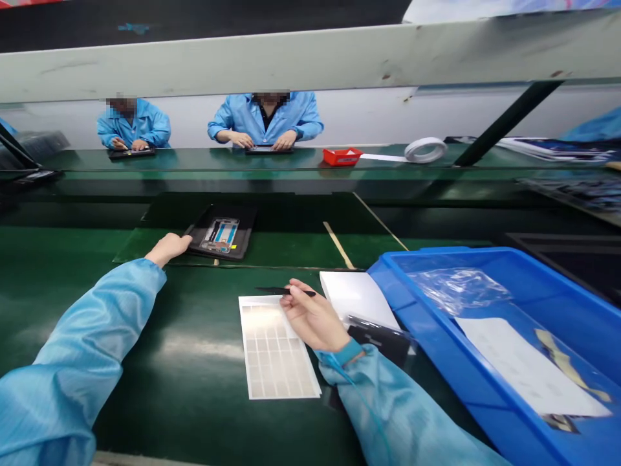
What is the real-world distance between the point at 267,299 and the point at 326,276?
0.490ft

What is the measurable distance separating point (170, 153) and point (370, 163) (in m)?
1.149

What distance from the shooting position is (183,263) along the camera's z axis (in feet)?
1.342

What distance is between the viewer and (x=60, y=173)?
23.56 inches

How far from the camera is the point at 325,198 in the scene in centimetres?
75.6

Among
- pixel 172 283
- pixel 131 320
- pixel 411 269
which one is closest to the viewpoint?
pixel 131 320

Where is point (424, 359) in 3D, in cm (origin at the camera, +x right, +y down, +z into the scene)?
(16.1, 26.4, 43.8)

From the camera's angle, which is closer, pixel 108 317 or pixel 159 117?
pixel 108 317

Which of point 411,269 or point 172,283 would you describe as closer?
point 172,283

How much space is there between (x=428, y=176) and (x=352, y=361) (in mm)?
1153

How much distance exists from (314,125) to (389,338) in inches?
48.42

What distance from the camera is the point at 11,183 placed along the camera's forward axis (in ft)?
1.391

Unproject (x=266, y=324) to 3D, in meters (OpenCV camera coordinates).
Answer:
(-0.075, 0.217, 0.374)

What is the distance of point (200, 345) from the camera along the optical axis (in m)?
0.312

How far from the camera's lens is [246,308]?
380 mm

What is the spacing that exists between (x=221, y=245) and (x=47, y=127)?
85.73 inches

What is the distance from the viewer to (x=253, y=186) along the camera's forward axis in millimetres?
1468

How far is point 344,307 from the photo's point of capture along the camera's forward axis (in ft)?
1.461

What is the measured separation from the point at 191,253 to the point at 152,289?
17.5 cm

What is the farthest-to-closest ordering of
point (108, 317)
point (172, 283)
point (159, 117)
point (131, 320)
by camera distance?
1. point (159, 117)
2. point (172, 283)
3. point (131, 320)
4. point (108, 317)

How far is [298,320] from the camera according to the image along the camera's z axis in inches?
14.91

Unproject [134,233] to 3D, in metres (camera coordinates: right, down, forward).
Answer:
(-0.458, 0.006, 0.431)
